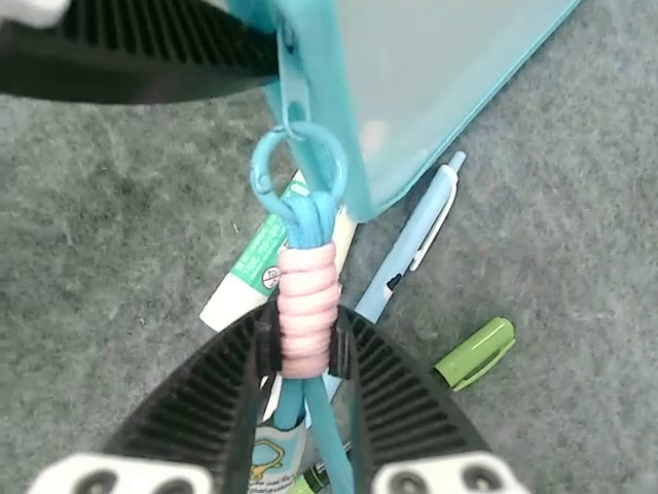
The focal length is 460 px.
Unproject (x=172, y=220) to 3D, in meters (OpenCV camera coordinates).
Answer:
(-0.070, -0.011, 0.197)

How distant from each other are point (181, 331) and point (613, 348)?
0.209 metres

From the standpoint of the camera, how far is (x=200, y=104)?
0.653 feet

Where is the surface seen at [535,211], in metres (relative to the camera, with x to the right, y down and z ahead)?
(0.096, -0.018, 0.227)

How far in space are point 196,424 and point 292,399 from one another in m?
0.043

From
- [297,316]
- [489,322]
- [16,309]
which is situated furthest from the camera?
[489,322]

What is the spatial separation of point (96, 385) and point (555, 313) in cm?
21.1

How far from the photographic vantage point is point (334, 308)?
13.1 centimetres

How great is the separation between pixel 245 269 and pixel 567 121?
0.174 metres

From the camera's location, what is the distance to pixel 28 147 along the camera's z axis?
0.188 metres

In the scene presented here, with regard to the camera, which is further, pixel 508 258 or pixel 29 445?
pixel 508 258

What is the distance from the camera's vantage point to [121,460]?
0.074m

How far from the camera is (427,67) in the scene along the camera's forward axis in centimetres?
21.7

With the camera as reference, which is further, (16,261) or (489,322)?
(489,322)

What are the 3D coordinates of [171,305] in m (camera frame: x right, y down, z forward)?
(-0.071, 0.024, 0.196)

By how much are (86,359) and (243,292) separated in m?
0.071

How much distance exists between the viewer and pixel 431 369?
0.215 meters

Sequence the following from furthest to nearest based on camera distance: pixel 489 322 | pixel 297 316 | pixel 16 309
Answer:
pixel 489 322 → pixel 16 309 → pixel 297 316

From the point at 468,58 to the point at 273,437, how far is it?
0.189 m

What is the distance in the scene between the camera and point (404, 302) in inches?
8.45

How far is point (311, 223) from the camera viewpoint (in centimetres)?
12.2

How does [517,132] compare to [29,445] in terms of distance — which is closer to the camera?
[29,445]

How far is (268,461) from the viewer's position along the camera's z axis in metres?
0.132
